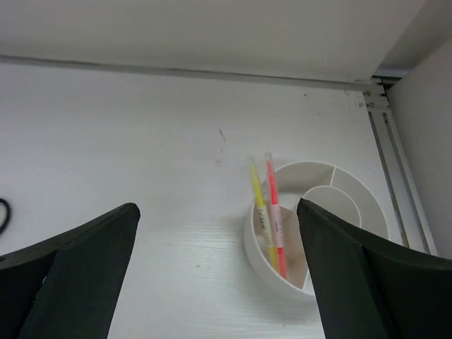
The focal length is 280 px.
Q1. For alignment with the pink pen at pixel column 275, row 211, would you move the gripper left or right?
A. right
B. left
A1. A. right

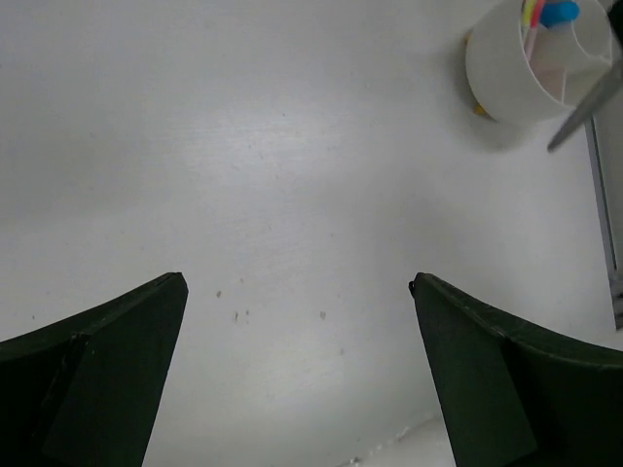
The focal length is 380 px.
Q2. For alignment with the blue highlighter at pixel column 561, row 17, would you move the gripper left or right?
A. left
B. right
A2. B. right

